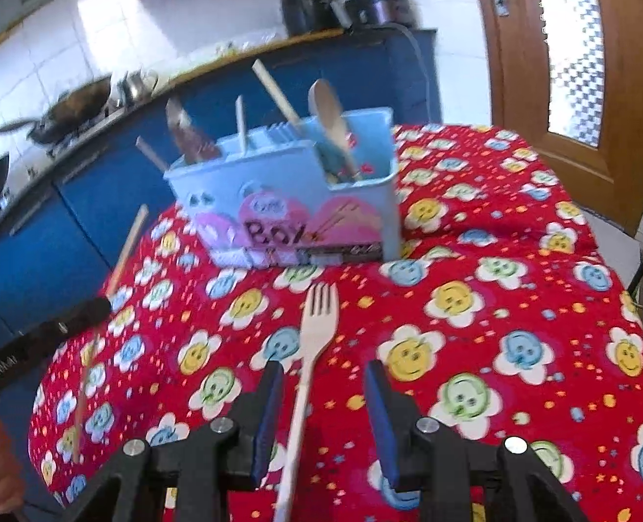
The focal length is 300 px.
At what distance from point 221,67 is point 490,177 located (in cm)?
73.3

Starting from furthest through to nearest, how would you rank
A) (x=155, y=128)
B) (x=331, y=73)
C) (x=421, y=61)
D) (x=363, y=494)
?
1. (x=421, y=61)
2. (x=331, y=73)
3. (x=155, y=128)
4. (x=363, y=494)

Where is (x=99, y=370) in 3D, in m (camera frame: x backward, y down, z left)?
(-0.223, 0.101, 0.221)

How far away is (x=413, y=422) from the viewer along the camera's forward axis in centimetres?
7.5

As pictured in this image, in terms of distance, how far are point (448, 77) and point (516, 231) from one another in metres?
1.417

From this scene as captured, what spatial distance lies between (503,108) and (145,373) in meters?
1.582

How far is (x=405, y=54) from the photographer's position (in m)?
1.059

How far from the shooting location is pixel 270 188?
8.33 inches

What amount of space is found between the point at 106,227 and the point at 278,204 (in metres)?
0.666

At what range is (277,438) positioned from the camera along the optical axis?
148 mm

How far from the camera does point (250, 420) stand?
0.075 m

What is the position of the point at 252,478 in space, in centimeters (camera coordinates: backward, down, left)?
(-5.7, 5.1, 1.7)

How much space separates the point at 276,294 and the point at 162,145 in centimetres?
65.1

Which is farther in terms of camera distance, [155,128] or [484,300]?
[155,128]

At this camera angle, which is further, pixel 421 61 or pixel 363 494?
pixel 421 61

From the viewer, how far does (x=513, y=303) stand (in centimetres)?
17.2

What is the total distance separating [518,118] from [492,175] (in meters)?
1.213

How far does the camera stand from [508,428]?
0.115 m

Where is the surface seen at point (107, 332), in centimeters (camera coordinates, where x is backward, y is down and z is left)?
(-26.2, 7.1, 23.5)

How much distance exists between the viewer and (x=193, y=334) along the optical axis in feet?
0.751

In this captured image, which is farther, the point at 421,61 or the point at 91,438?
the point at 421,61

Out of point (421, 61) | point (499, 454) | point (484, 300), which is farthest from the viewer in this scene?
point (421, 61)

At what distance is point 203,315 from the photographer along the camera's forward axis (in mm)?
242
